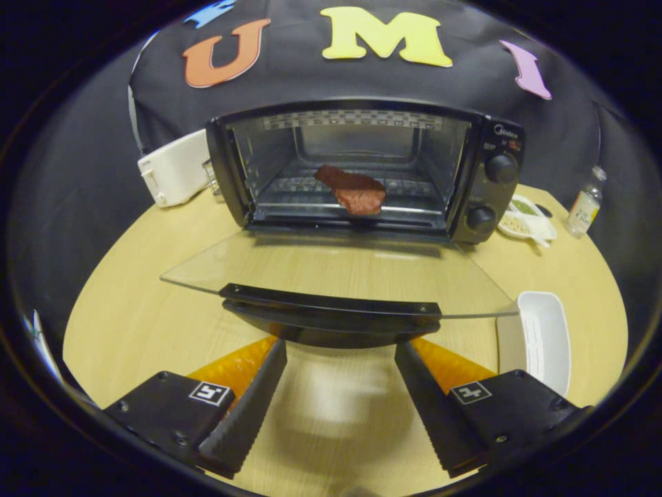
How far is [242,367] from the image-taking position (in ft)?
0.32

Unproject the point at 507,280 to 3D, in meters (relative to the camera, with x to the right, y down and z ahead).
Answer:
(0.217, 0.045, 0.208)

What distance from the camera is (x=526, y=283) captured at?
19.8cm

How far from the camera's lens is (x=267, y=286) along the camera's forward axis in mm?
230

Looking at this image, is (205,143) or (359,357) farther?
(205,143)

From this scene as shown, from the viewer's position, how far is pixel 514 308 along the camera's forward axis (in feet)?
0.46

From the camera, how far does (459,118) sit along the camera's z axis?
0.14 m

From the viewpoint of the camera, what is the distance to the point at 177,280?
24.0 centimetres

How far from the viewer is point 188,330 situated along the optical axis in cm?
18.0

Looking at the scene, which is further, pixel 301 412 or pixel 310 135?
pixel 310 135

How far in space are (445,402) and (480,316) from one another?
0.15 m

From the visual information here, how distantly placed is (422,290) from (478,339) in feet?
0.28

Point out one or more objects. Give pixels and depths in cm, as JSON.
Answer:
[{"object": "black toaster oven", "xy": [364, 169], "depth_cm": 36.5}]

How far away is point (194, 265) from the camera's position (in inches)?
10.34

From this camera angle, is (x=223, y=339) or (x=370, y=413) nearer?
(x=370, y=413)

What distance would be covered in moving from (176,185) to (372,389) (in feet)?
1.68

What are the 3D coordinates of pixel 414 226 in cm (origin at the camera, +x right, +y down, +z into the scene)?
(9.7, -3.0, 24.8)

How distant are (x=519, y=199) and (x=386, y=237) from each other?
370 millimetres
